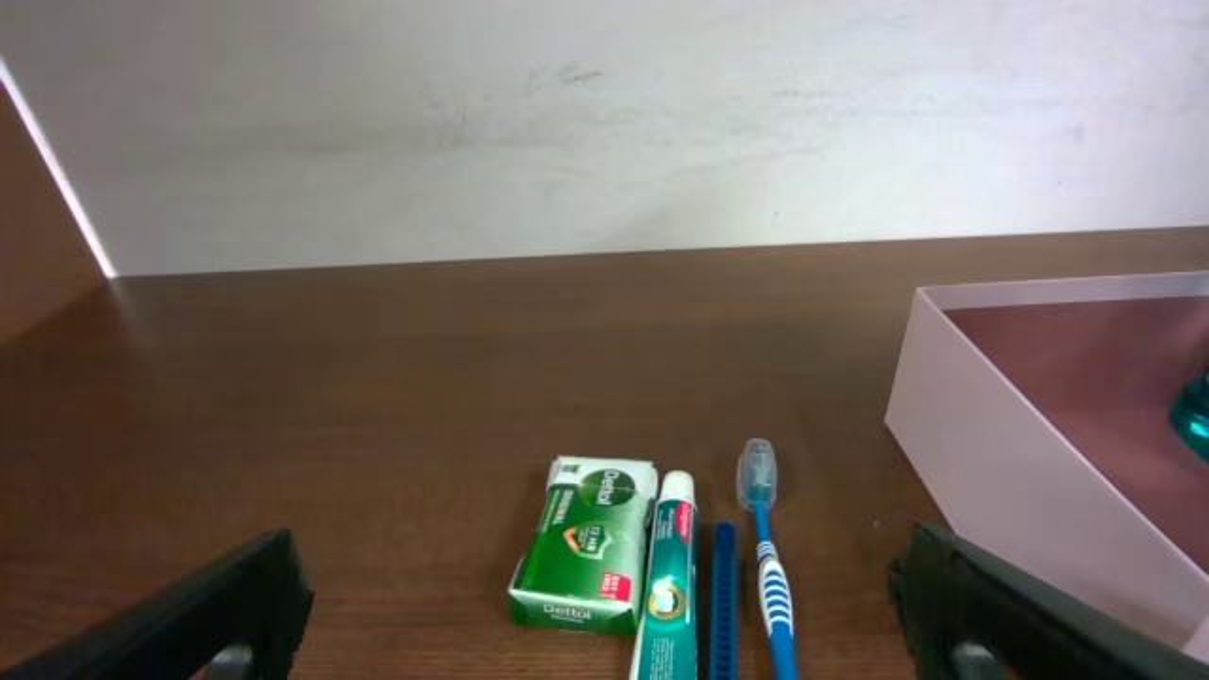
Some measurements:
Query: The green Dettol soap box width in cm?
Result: 5.0 centimeters
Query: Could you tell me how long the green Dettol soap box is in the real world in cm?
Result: 8.4 centimeters
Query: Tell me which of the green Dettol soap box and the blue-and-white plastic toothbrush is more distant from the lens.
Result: The blue-and-white plastic toothbrush
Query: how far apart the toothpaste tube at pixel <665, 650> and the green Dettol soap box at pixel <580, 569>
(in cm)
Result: 4.8 centimeters
